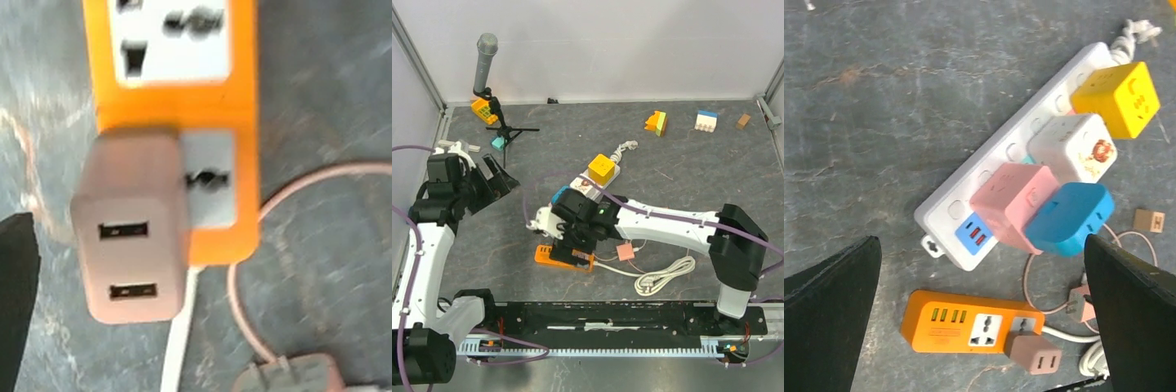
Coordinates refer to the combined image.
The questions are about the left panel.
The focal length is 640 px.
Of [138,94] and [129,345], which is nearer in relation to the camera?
[138,94]

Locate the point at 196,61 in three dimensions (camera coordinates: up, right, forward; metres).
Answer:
(0.039, 0.000, 0.185)

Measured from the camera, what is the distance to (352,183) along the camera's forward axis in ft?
0.774

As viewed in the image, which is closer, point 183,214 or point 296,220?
point 183,214

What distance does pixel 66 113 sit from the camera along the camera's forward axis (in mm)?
226

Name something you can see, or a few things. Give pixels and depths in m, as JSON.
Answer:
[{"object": "taupe plug", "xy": [129, 229], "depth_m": 0.163}]

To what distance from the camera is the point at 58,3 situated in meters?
0.209

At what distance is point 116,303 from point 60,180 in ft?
0.267

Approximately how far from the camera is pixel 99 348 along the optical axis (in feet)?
0.887

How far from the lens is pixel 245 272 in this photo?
0.253m

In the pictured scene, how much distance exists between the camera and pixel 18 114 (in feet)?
0.744

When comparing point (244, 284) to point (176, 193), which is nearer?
point (176, 193)

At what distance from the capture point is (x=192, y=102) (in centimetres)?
19.1

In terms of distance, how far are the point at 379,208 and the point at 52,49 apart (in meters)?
0.132

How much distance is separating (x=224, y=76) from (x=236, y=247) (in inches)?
2.28

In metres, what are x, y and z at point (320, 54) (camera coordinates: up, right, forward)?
(0.049, 0.043, 0.215)

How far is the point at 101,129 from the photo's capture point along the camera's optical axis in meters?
0.195

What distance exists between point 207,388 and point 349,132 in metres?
0.127
